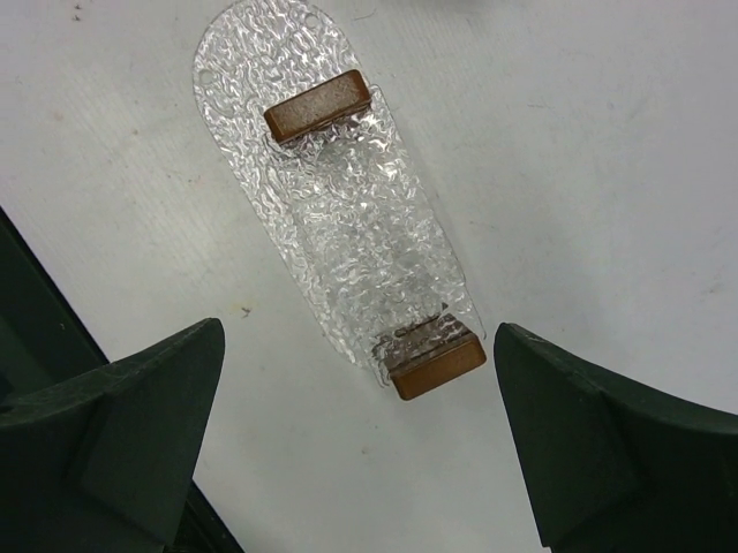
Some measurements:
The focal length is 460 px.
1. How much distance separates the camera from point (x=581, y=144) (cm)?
Roughly 35 centimeters.
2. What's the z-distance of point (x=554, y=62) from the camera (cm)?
Roughly 34 centimeters.
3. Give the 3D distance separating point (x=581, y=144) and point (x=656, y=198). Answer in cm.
Roughly 8 centimeters.
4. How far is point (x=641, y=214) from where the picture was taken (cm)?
Roughly 37 centimeters.
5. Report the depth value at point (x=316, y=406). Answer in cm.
Roughly 36 centimeters.
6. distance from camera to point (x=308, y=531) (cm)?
Roughly 37 centimeters.
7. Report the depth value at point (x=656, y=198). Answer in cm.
Roughly 36 centimeters.
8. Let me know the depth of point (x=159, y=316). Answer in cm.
Roughly 34 centimeters.
